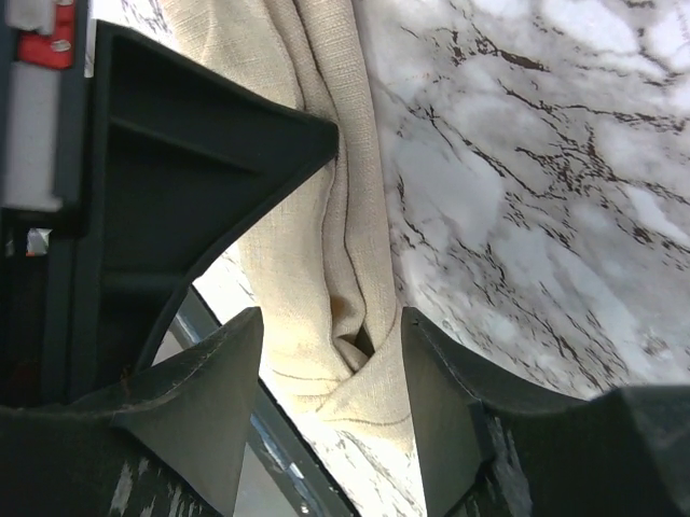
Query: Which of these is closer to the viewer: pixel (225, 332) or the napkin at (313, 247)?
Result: pixel (225, 332)
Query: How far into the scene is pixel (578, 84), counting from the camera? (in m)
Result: 0.102
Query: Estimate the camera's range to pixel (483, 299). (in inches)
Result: 6.0
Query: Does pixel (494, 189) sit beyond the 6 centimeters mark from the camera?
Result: Yes
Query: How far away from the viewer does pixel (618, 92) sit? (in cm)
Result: 9.7
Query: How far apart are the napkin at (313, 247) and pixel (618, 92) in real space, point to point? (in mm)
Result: 113
